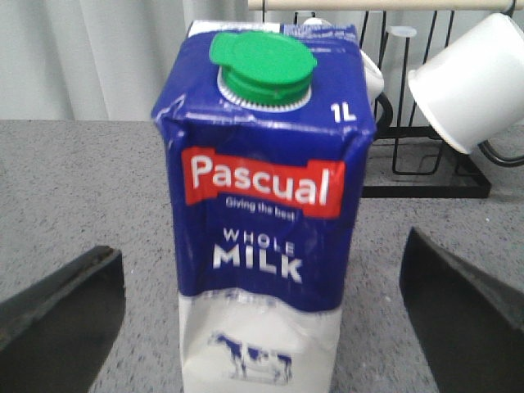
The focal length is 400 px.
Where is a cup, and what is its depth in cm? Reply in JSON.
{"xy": [468, 89], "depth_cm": 33.4}
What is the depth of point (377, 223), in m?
0.39
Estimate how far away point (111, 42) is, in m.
0.49
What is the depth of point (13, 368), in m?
0.06
